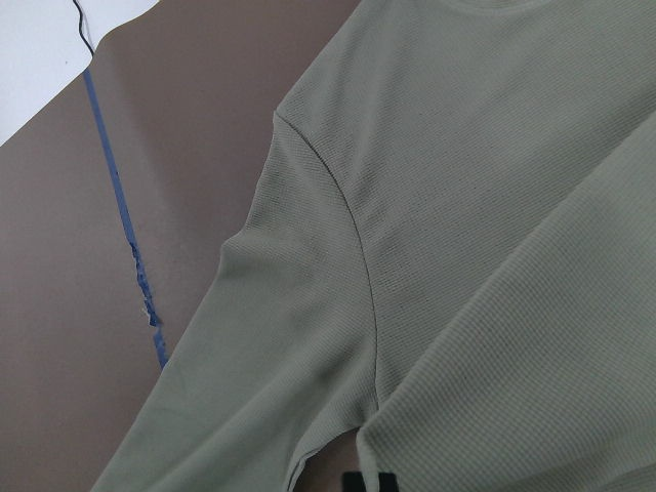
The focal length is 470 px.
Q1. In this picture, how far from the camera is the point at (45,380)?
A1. 457 millimeters

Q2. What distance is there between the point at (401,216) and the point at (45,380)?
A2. 383 millimeters

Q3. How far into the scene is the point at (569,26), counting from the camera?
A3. 280 millimeters

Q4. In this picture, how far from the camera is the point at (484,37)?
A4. 303 millimeters

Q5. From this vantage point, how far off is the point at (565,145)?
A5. 274 millimeters

